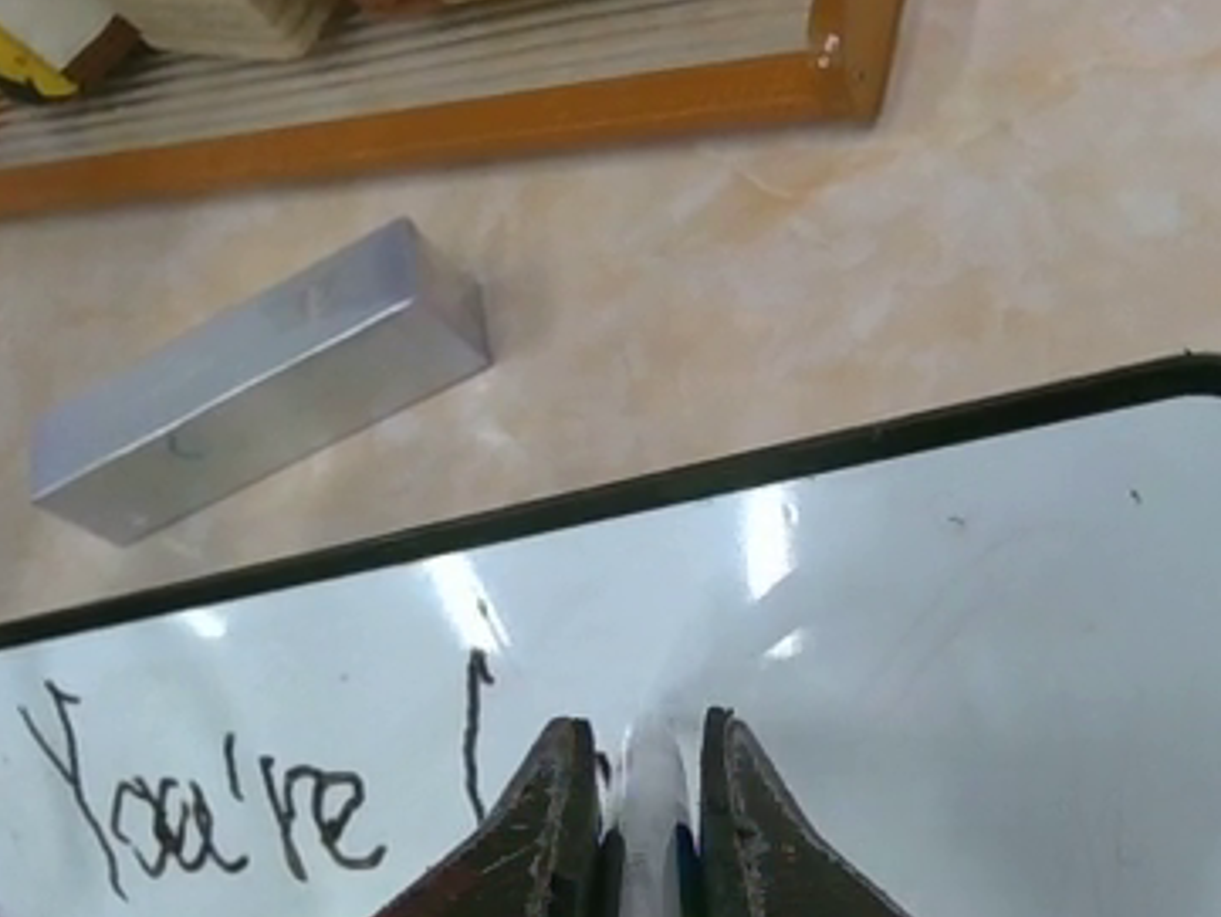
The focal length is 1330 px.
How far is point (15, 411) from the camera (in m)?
0.562
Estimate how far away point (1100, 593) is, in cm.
19.4
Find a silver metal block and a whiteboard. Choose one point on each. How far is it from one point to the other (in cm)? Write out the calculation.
Silver metal block: at (373, 326), depth ≈ 42.2 cm
Whiteboard: at (1026, 637), depth ≈ 20.0 cm
Difference across the image ≈ 17.5 cm
Depth difference = 42.2 − 20.0 = 22.2 cm
Total distance = √(difference across the image² + depth difference²) = √(17.5² + 22.2²) = 28.3 cm
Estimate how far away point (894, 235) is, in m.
0.397
